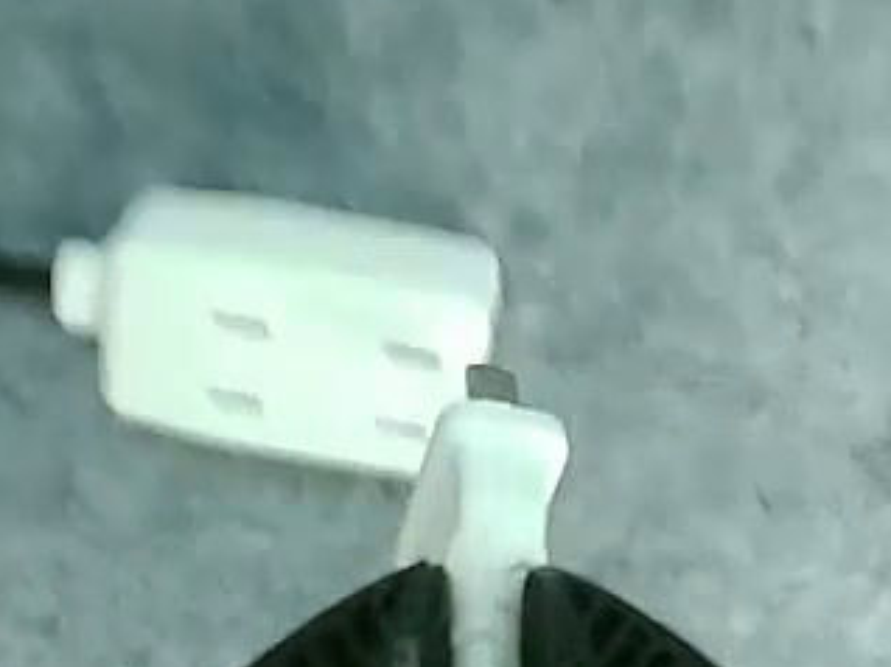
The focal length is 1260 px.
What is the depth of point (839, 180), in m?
0.170
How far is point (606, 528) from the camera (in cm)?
20.1
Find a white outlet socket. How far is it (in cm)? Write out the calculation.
Location: (281, 332)
Opposite edges: (53, 286), (469, 364)
Apparent size = sqrt((469 - 53)^2 + (364 - 286)^2) = 423 px
Actual size ≈ 5.5 cm
Depth = focal length * actual size / apparent size = 1260 * 5.5 / 423 = 16.4 cm
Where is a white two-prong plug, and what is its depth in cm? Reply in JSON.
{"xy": [483, 497], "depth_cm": 13.9}
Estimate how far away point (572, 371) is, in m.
0.185
